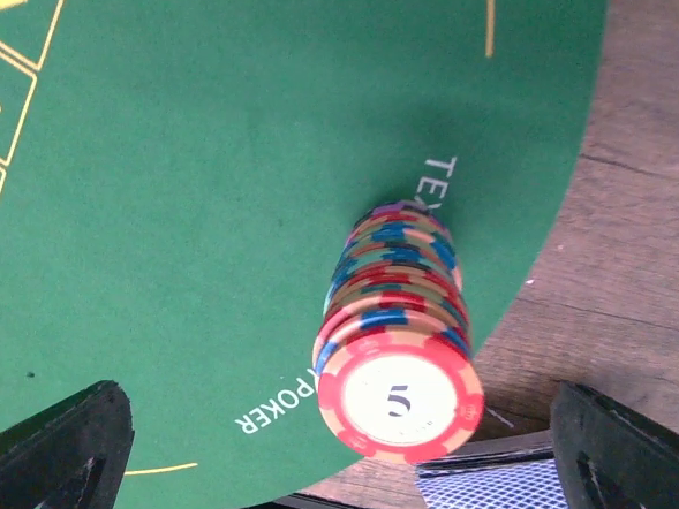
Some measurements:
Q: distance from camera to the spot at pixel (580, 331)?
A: ~18.7cm
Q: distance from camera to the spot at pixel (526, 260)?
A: ~17.7cm
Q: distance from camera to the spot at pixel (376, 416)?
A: ~11.1cm
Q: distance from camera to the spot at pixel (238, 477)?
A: ~23.9cm
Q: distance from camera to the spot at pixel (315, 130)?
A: ~16.9cm
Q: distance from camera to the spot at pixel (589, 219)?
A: ~17.1cm
